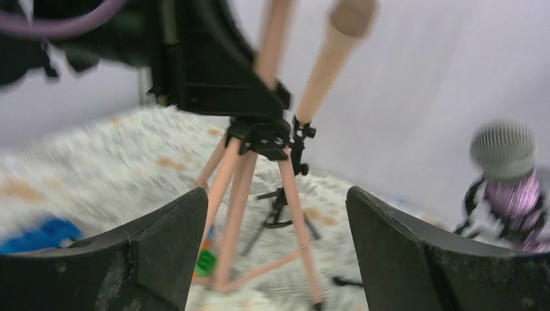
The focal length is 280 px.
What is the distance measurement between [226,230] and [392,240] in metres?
0.255

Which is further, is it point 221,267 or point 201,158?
point 201,158

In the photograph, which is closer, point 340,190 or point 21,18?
point 21,18

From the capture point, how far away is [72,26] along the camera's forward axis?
0.168 m

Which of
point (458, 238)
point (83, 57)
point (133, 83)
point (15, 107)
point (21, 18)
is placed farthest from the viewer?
point (133, 83)

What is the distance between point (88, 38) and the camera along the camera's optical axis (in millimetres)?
187

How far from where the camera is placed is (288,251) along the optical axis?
20.10 inches

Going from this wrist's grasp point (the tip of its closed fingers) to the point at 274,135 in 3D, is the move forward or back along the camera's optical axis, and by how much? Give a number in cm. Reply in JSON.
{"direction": "forward", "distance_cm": 9.3}

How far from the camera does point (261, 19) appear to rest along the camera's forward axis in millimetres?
662

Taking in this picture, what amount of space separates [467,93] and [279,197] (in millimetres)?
427

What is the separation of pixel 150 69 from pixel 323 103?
537mm

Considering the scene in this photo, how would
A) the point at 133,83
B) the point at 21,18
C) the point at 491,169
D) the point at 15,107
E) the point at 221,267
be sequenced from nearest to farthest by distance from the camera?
the point at 21,18
the point at 491,169
the point at 221,267
the point at 15,107
the point at 133,83

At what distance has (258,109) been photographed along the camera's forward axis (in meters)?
0.223

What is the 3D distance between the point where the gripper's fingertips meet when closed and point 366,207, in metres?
0.051

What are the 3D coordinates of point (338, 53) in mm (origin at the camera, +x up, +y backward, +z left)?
(74, -197, -43)

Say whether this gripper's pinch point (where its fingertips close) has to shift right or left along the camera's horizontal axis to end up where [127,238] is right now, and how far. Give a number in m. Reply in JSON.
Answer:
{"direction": "left", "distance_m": 0.042}

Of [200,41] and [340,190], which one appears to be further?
[340,190]

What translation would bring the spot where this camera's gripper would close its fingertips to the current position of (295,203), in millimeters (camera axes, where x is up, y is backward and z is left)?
(-30, -158, -20)

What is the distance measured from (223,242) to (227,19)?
24.3 cm

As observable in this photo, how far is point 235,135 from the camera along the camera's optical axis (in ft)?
0.779

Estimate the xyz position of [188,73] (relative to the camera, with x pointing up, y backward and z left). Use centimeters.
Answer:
(6.1, -20.0, 6.4)

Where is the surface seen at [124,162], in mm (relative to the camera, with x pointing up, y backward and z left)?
(-8, -606, 332)

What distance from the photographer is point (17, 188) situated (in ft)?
1.587

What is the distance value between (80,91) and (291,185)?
0.687 meters

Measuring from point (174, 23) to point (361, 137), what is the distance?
57.5 centimetres

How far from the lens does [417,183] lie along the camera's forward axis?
67.4 cm

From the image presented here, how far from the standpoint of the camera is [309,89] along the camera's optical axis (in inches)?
9.27
